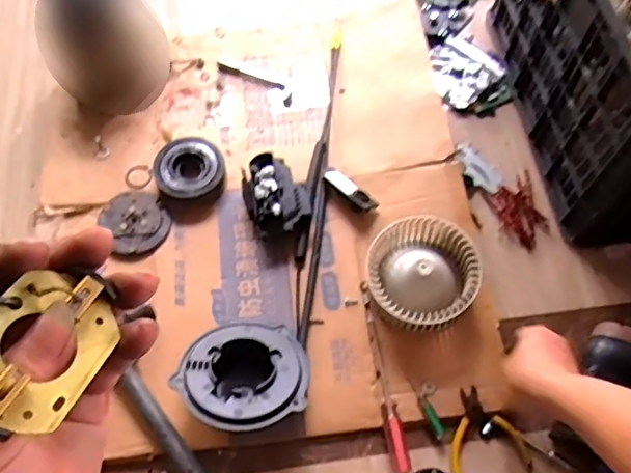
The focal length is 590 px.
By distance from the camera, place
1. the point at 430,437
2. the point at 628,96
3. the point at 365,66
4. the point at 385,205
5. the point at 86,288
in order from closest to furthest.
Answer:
the point at 86,288, the point at 628,96, the point at 430,437, the point at 385,205, the point at 365,66

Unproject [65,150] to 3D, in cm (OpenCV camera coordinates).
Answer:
(-39.1, -13.4, 91.8)

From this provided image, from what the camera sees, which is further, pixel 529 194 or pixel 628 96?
pixel 529 194

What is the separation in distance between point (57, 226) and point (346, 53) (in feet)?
1.77

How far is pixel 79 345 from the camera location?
22.3 centimetres

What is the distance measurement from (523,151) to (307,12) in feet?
2.18

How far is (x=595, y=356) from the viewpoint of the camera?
74.2cm

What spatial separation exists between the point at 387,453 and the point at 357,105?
535 mm

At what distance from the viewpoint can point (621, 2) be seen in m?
0.78

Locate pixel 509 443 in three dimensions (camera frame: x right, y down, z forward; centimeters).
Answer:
(24.4, 26.1, 74.0)

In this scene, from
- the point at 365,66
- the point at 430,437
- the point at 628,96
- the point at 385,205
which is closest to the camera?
the point at 628,96

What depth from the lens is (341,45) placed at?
1000mm

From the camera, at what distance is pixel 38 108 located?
984 mm

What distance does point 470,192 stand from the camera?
901 mm

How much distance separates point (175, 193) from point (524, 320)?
0.53 metres

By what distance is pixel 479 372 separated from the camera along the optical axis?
2.539ft

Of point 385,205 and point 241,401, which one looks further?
point 385,205

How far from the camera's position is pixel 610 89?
2.311ft

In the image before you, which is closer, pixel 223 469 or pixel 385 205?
pixel 223 469

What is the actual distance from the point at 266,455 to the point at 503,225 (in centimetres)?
47.6

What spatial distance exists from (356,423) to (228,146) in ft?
1.53

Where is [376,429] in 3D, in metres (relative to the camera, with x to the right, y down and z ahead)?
(0.077, 0.246, 0.746)

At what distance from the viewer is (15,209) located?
3.043 ft
